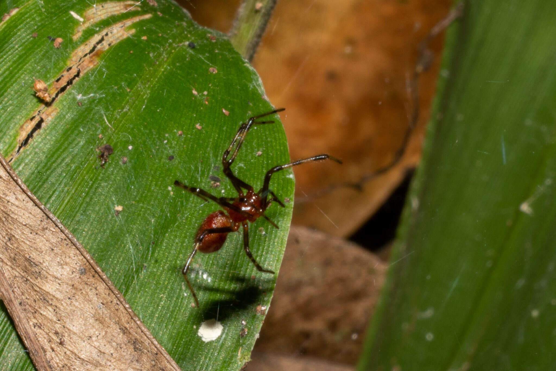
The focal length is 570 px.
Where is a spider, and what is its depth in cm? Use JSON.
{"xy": [239, 203], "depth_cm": 3.0}
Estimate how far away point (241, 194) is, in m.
0.030
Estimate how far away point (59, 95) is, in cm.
2.5
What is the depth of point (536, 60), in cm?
3.3
